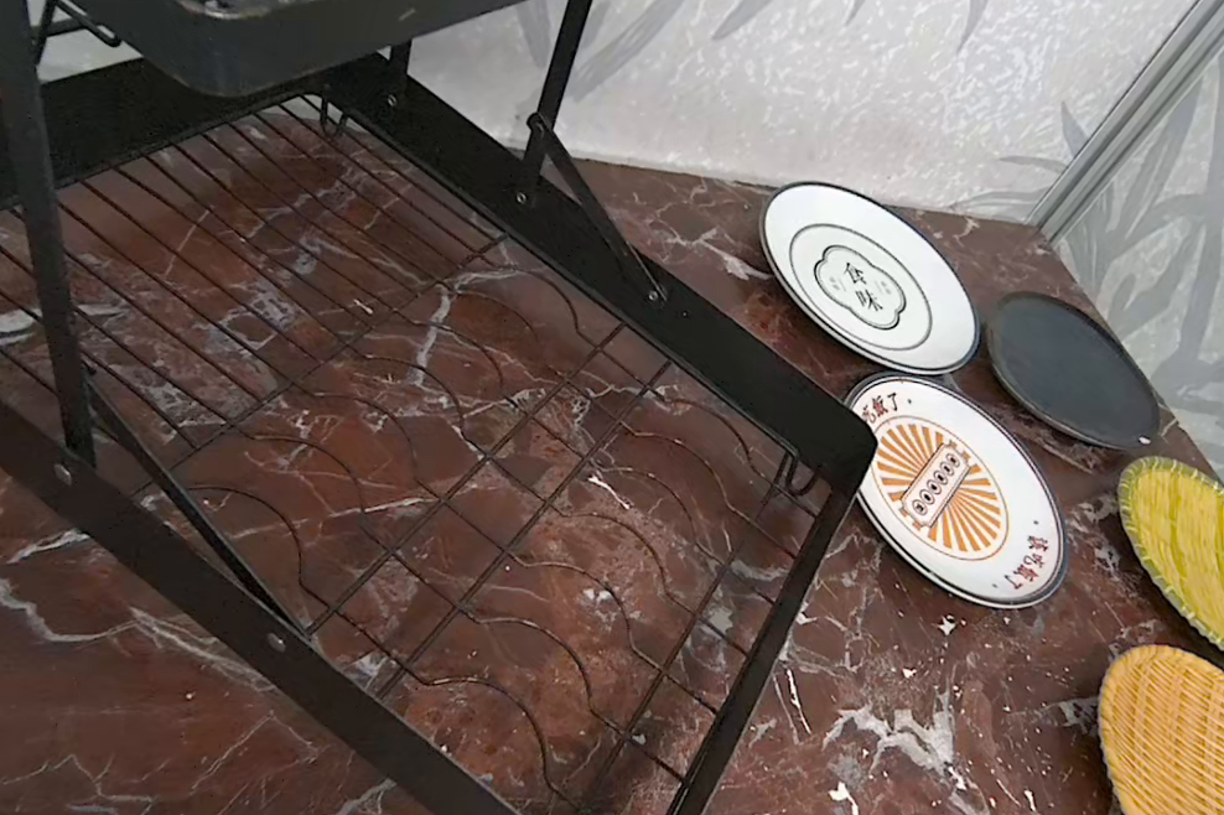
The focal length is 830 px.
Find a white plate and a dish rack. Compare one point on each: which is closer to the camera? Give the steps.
White plate: at (957, 502), depth ≈ 57.5 cm
Dish rack: at (312, 336), depth ≈ 44.2 cm
Comparison: 44.2 < 57.5
Answer: dish rack
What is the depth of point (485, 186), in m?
0.506
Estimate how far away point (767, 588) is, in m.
0.470
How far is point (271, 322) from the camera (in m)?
0.436
